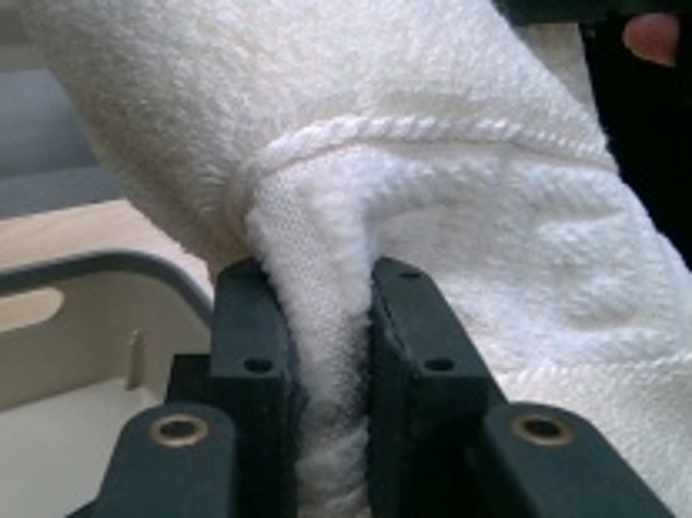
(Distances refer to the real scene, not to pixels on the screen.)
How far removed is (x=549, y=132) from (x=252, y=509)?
87 mm

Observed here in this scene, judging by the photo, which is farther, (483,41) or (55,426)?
(55,426)

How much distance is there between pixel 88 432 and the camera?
37.2 cm

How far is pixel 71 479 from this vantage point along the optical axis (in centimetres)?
34.7

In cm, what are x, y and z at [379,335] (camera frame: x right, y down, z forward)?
(0.4, 1.0, 9.2)

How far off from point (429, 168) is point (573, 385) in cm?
4.2

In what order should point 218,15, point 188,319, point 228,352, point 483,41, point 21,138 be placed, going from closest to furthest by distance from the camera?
point 228,352, point 218,15, point 483,41, point 188,319, point 21,138

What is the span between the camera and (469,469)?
79 millimetres

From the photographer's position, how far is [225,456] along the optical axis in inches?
2.59

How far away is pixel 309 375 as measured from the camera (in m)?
0.09

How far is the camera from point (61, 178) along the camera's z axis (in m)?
1.67

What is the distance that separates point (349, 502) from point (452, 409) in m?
0.02

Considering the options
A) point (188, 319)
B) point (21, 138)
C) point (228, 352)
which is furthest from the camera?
point (21, 138)

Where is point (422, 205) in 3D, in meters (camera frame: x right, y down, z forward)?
(0.011, -0.008, 0.116)

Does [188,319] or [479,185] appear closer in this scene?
[479,185]

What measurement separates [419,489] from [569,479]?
0.064 feet

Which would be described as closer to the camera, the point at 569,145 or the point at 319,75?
the point at 319,75

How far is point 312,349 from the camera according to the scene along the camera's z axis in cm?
9.5

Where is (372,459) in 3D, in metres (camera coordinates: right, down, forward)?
(0.003, 0.025, 0.092)

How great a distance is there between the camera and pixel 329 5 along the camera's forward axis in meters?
0.12

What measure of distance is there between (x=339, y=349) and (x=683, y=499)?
66 millimetres

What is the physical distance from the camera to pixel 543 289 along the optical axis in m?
0.13

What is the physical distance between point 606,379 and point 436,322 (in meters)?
0.05
